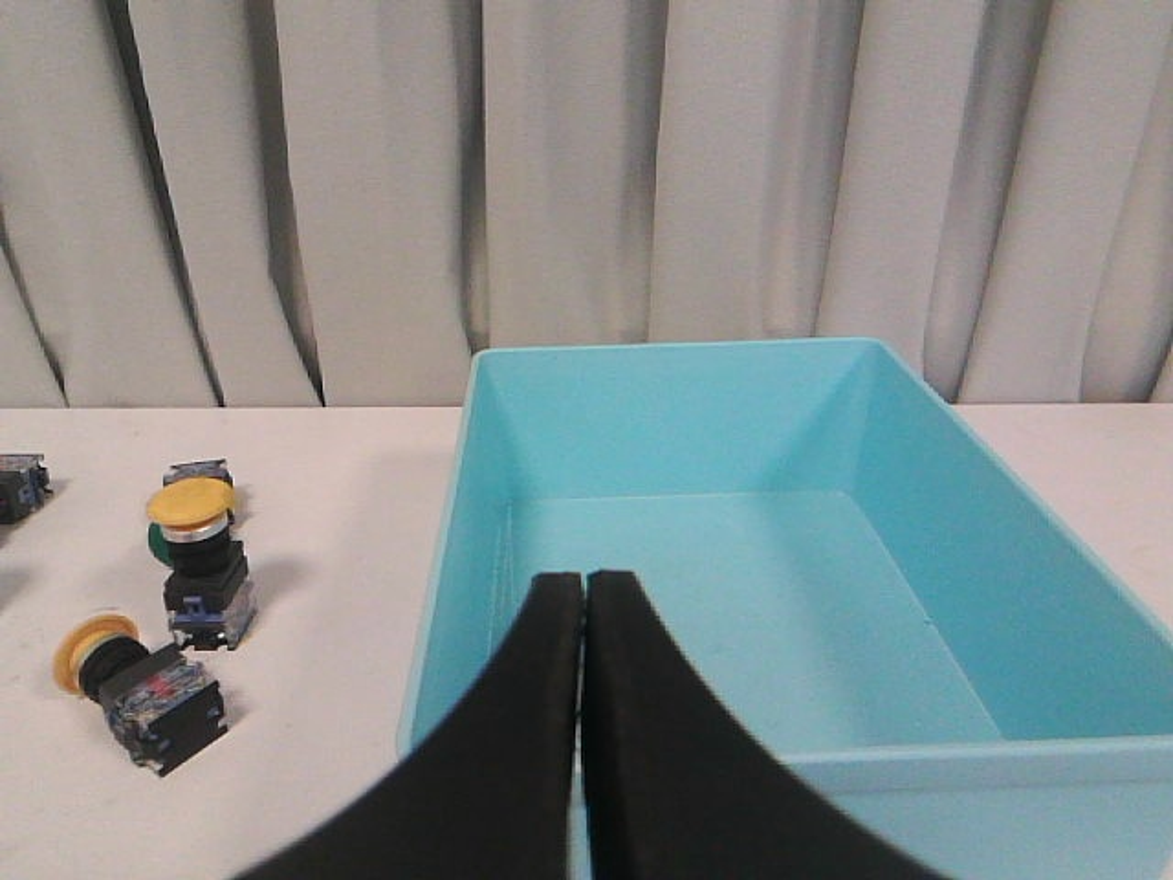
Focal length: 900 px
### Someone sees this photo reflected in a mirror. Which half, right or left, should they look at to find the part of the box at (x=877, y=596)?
Left

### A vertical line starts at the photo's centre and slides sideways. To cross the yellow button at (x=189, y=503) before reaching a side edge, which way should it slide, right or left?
Left

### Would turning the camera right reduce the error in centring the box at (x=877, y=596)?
Yes

